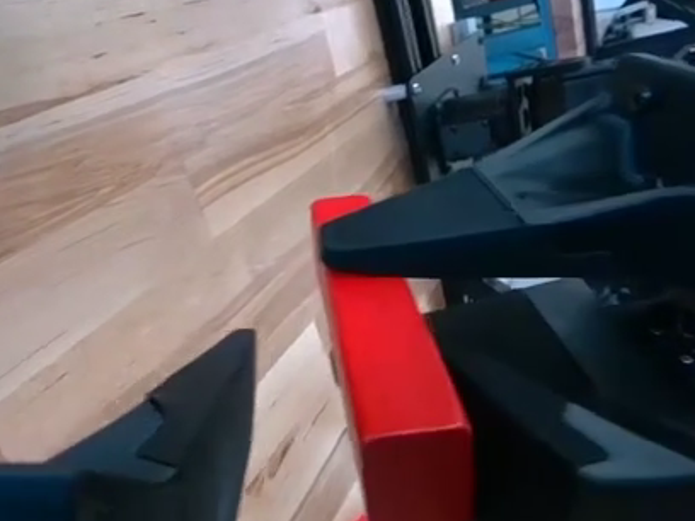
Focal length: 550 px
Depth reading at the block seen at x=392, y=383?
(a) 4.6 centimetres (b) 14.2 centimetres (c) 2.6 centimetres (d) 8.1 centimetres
d
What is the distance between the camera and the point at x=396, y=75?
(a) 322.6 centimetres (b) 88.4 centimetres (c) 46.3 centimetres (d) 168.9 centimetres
c
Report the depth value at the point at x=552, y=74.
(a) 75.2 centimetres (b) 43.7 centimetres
b
